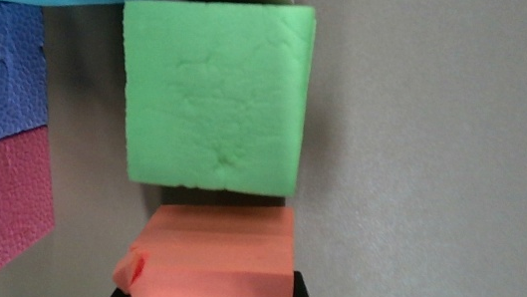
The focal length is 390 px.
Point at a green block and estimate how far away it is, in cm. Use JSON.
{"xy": [219, 71], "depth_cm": 12.2}
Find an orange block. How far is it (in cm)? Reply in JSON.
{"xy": [206, 271], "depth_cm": 12.3}
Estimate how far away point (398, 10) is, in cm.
16.1
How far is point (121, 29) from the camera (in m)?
0.181
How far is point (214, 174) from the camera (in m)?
0.132
